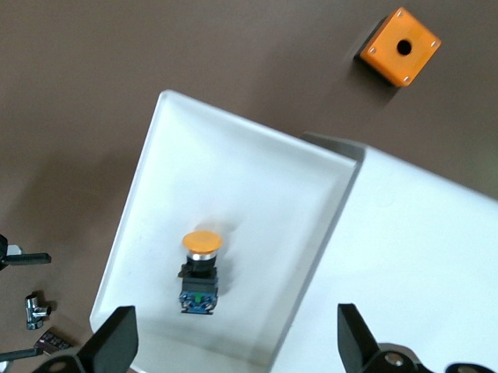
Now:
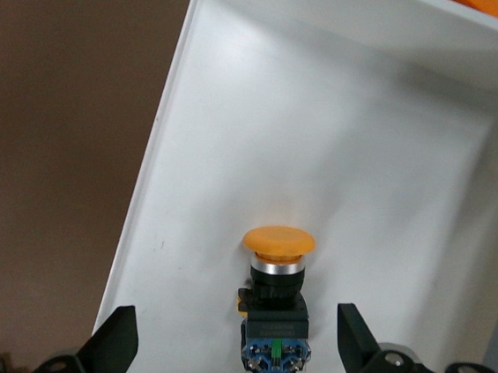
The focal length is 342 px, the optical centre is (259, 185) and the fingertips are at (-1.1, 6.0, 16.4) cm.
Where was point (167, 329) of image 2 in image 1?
[142, 283]
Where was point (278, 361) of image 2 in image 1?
[199, 304]
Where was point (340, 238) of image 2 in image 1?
[242, 240]
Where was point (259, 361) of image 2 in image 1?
[189, 303]
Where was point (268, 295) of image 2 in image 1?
[192, 270]
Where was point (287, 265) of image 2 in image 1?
[205, 255]
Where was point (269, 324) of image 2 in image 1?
[193, 285]
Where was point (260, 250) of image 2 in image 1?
[190, 247]
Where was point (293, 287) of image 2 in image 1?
[207, 266]
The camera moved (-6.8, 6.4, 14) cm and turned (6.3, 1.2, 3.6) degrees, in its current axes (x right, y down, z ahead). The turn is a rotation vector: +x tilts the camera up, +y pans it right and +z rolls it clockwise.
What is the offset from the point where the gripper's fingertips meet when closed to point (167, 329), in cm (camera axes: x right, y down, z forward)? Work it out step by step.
In image 1: (142, 283)
Lens distortion: small
Corrected for the turn = (142, 283) rotated by (-6.3, -1.2, -3.6) degrees = (137, 334)
Disparity in x = 137 - 167 = -30 px
Pixels from centre = 137 - 259 = -122 px
Depth = (focal length * move right - pixels from centre * move ahead) / disparity = (342 * (-6.8) - (-122) * 14) / (-30) = (-2325.6 - (-1708)) / (-30) = -617.6 / (-30) = 20.6 cm
Right of the camera = (x - centre x) * depth / focal length = (167 - 259) * 20.6 / 342 = -5.5 cm
Down from the camera = (y - centre y) * depth / focal length = (329 - 185) * 20.6 / 342 = 8.7 cm
Offset = (right, down, depth) - fingertips = (-5.5, 8.7, 20.6) - (-1.1, 6.0, 16.4) = (-4.4, 2.7, 4.2) cm
Between the fingers? no
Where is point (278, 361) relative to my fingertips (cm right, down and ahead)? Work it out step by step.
In image 1: (199, 304)
Lens distortion: small
Corrected for the turn = (199, 304) rotated by (-6.3, -1.2, -3.6) degrees = (198, 353)
Disparity in x = 198 - 278 = -80 px
Pixels from centre = 198 - 259 = -61 px
Depth = (focal length * move right - pixels from centre * move ahead) / disparity = (342 * (-6.8) - (-61) * 14) / (-80) = (-2325.6 - (-854)) / (-80) = -1471.6 / (-80) = 18.4 cm
Right of the camera = (x - centre x) * depth / focal length = (278 - 259) * 18.4 / 342 = 1.0 cm
Down from the camera = (y - centre y) * depth / focal length = (361 - 185) * 18.4 / 342 = 9.5 cm
Offset = (right, down, depth) - fingertips = (1.0, 9.5, 18.4) - (-1.1, 6.0, 16.4) = (2.1, 3.5, 2.0) cm
Between the fingers? no
